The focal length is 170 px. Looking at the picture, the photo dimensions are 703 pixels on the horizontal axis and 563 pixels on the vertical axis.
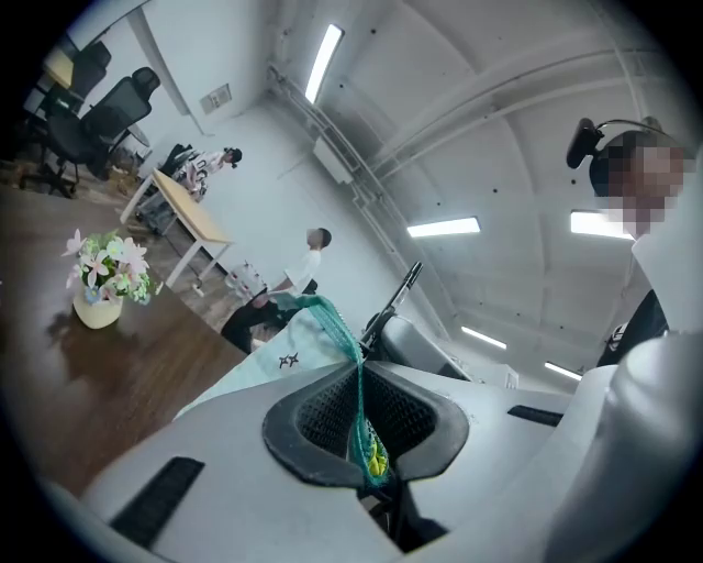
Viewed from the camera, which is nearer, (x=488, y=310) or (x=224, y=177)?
(x=224, y=177)

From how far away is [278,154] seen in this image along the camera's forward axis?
105.87 inches

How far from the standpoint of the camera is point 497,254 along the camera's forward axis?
8.390 feet

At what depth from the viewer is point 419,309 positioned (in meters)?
4.71

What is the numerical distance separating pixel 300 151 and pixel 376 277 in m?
3.30

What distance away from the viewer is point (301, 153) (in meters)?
2.87

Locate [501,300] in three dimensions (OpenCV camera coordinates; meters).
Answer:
(3.455, 0.487, 3.218)

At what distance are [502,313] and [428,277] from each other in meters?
2.23

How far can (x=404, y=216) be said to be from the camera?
3.69 metres

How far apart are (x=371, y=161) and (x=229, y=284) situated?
3424 mm

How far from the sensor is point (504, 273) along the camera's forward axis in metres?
2.68

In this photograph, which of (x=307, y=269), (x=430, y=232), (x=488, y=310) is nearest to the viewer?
(x=307, y=269)

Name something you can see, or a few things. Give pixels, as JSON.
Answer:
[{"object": "pencil pouch", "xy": [291, 353]}]

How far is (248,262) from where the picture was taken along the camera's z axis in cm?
285.1

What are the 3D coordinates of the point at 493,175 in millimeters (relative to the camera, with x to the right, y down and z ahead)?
(1853, -1421, 1639)

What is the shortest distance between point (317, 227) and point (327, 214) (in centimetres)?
33.7

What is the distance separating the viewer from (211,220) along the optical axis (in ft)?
5.31

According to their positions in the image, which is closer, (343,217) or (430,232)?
(430,232)
